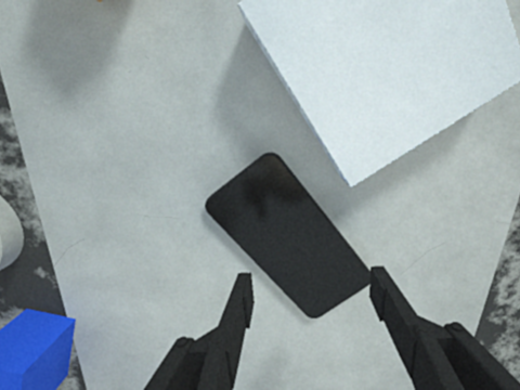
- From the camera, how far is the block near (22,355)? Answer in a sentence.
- The block near (22,355) is at a depth of 21.2 cm.
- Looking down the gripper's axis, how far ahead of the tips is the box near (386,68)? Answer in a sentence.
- The along-axis distance from the fingertips to the box near (386,68) works out to 4.1 cm.
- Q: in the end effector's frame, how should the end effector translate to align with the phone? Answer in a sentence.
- Relative to where the gripper currently aims, the phone lies 1.5 cm to the left and 0.2 cm up.
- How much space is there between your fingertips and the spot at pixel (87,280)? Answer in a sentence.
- From the fingertips, the distance to the spot at pixel (87,280) comes to 21.5 cm.
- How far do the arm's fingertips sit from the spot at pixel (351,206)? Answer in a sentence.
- The separation between the fingertips and the spot at pixel (351,206) measures 9.1 cm.
